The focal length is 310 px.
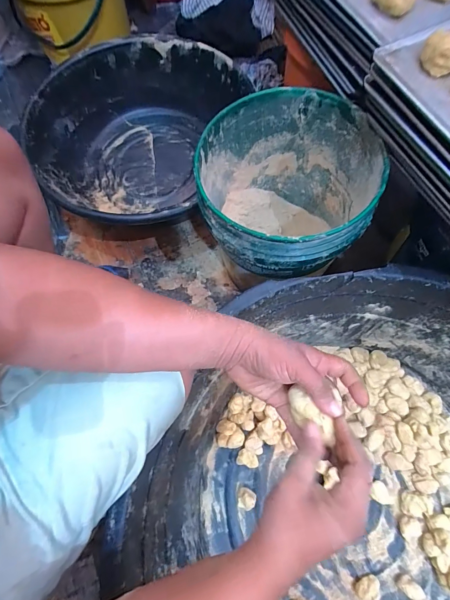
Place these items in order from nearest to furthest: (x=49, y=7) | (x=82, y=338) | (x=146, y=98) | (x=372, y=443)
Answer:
(x=82, y=338), (x=372, y=443), (x=49, y=7), (x=146, y=98)

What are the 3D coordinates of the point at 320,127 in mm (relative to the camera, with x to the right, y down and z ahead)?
(170, -308, 558)

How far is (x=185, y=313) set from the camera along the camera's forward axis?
0.937 ft

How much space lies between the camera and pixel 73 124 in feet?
2.861

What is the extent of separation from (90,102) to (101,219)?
451 millimetres

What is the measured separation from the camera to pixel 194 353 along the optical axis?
29.3 centimetres

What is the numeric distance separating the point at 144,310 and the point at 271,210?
549 mm

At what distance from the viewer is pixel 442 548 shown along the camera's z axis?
51.5cm

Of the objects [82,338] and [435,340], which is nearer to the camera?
[82,338]

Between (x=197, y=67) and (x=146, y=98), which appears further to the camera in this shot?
(x=146, y=98)

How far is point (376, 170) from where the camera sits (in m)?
0.481

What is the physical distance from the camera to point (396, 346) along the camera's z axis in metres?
0.598

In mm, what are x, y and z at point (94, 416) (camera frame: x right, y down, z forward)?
(-120, 107, 287)

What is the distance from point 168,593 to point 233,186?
0.645m

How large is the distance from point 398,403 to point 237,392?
0.310 m

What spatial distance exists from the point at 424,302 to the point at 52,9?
103.3cm

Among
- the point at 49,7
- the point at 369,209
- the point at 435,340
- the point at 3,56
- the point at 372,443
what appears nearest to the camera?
the point at 369,209

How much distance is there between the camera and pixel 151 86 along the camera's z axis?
2.966 ft

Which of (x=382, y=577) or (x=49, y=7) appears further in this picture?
(x=49, y=7)

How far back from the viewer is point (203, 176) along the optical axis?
0.519 meters

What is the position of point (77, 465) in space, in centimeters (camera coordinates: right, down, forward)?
(-13.2, 14.8, 27.9)

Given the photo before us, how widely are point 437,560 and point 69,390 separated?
0.650 metres

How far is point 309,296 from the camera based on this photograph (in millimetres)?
499
